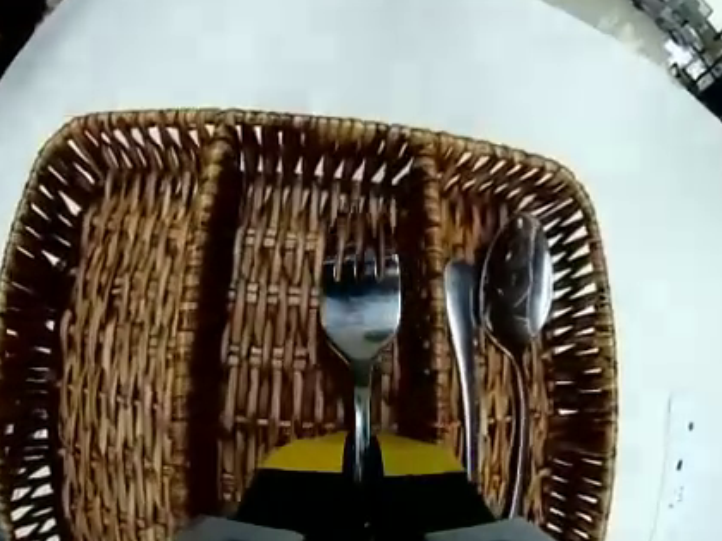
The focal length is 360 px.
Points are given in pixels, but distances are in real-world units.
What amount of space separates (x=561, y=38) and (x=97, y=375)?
1.561 feet

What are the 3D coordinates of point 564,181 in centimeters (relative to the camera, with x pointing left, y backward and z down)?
(-9.6, -14.9, -4.3)

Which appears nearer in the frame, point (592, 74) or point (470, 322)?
point (470, 322)

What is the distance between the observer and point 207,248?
4.62 inches

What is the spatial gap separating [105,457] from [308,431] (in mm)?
96

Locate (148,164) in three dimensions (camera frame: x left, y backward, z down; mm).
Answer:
(104, -151, -53)

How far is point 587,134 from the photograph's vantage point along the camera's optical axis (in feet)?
0.797

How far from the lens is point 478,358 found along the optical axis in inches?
6.24

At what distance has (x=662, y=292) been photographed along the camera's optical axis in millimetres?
215

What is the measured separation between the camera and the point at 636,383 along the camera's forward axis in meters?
0.188

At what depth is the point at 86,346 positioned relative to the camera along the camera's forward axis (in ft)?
0.426

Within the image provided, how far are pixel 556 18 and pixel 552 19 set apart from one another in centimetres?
1.3

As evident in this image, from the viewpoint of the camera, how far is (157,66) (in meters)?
0.188

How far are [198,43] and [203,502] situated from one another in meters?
0.268

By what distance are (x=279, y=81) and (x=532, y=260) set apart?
175 mm

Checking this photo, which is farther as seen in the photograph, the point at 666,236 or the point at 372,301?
the point at 666,236

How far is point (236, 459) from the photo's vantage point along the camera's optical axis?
0.129 metres

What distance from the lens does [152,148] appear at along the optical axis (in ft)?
0.455

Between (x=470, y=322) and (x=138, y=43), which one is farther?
(x=138, y=43)

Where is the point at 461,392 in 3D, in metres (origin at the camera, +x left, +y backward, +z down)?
(-0.045, -0.151, 0.054)

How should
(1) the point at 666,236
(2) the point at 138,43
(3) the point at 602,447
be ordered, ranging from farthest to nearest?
(1) the point at 666,236, (2) the point at 138,43, (3) the point at 602,447

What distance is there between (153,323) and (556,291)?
193 millimetres

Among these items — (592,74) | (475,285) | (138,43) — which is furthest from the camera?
(592,74)
